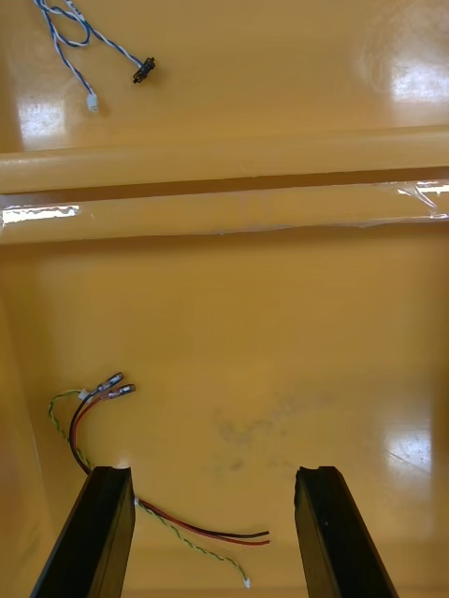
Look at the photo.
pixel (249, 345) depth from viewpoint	9 inches.
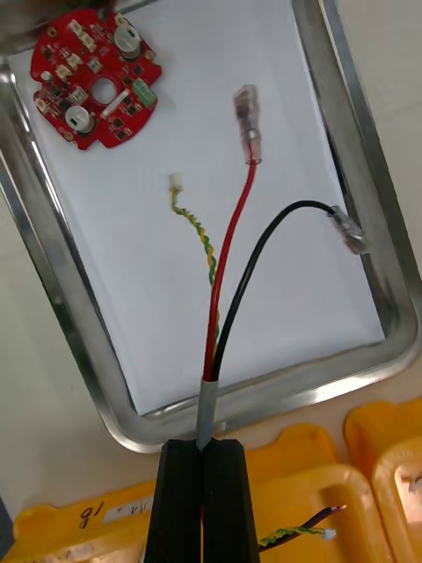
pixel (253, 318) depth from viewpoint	11 inches.
